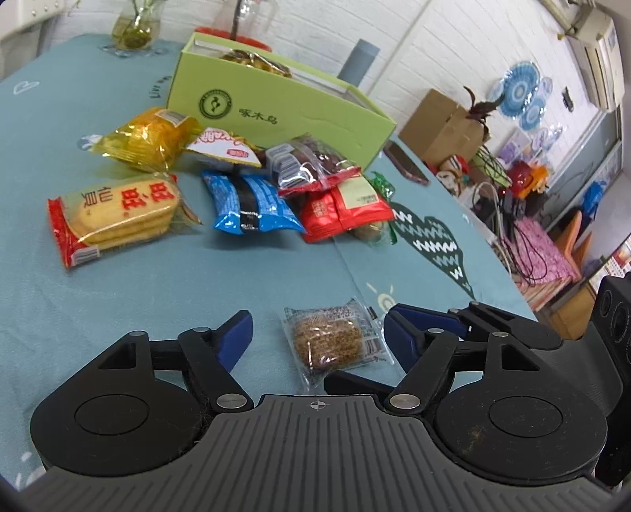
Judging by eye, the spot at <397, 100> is 91 cm from the camera.
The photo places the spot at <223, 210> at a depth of 20 cm.
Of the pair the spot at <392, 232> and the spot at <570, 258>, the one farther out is the spot at <570, 258>.
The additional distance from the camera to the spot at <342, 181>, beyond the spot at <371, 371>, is 7 cm.
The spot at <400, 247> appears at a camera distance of 33 cm.
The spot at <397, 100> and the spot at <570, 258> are 242 cm apart.
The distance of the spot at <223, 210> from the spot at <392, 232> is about 20 cm.
